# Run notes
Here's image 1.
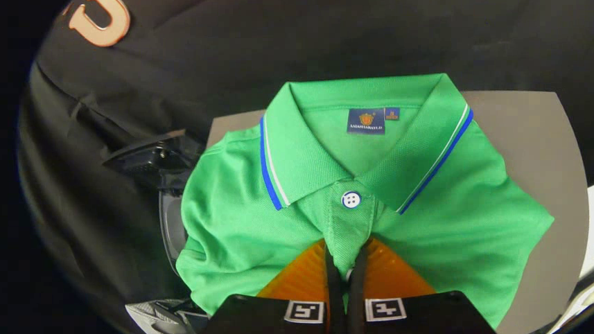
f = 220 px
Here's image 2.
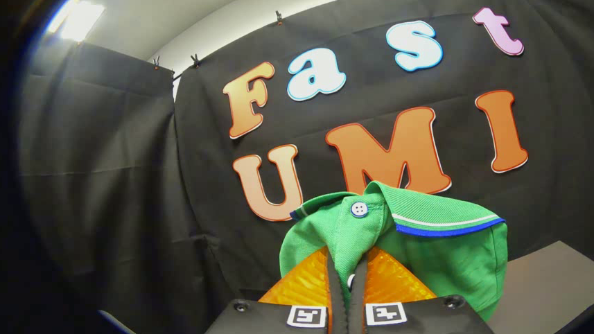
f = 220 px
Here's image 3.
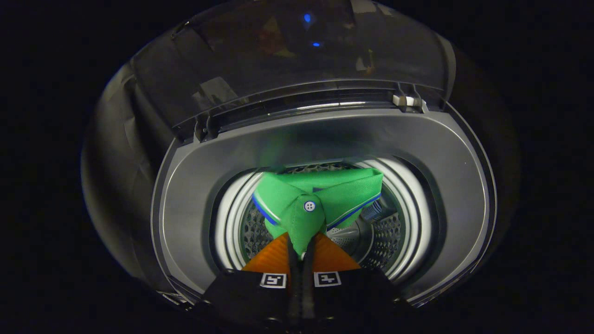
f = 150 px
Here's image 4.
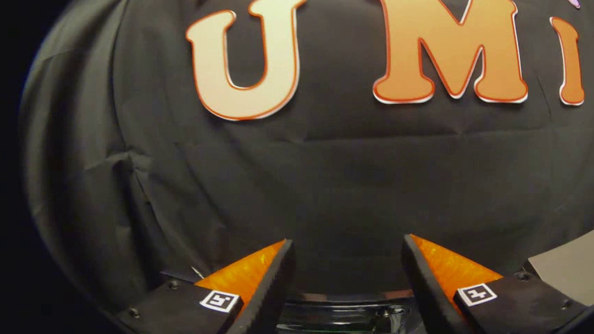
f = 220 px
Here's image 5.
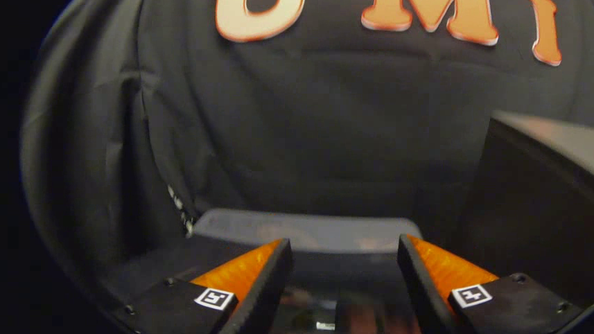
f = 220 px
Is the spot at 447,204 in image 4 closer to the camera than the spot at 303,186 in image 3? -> No.
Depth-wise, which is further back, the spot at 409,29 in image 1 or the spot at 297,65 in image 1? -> The spot at 297,65 in image 1.
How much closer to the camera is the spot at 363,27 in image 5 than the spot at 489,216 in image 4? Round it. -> 0.12 meters.
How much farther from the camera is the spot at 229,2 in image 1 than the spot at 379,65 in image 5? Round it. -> 0.07 meters.
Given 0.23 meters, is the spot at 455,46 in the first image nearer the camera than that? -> No.
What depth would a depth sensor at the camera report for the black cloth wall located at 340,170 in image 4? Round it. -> ~0.47 meters.
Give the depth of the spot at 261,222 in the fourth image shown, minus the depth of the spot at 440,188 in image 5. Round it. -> 0.21 meters.
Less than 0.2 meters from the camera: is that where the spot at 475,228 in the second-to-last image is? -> No.
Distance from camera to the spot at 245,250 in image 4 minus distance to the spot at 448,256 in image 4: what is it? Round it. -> ~0.57 meters.
